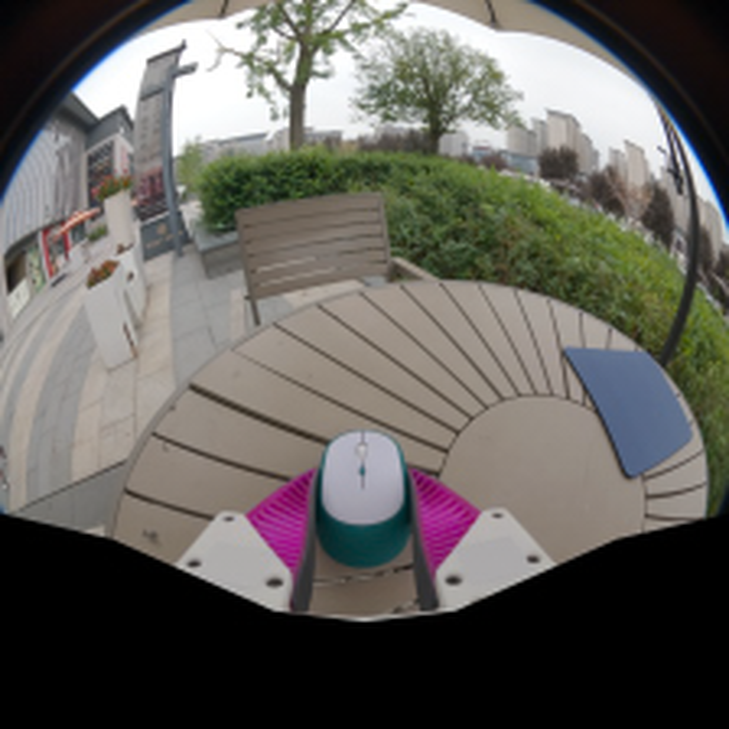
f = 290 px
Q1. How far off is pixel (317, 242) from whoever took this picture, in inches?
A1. 31.1 inches

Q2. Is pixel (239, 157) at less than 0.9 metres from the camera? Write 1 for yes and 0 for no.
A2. 0

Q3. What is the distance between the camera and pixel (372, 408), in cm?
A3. 25.1 centimetres

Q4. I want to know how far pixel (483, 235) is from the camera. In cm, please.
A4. 167.3 centimetres

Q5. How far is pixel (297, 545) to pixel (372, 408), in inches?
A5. 6.8 inches

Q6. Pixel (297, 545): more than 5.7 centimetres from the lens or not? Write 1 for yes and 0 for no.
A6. 1

